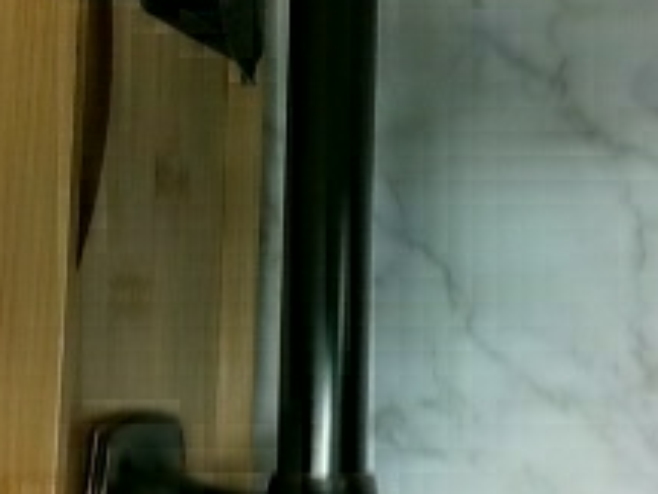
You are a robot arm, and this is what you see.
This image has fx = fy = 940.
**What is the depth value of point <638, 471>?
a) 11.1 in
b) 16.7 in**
a) 11.1 in

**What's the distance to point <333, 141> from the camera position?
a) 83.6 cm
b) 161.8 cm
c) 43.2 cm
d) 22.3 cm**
d) 22.3 cm

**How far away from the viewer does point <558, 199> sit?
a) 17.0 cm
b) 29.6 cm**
b) 29.6 cm

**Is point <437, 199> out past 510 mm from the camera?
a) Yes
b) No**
b) No

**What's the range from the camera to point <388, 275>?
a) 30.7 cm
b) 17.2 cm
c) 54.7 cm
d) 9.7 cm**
a) 30.7 cm

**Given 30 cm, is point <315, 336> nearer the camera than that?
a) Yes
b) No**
a) Yes

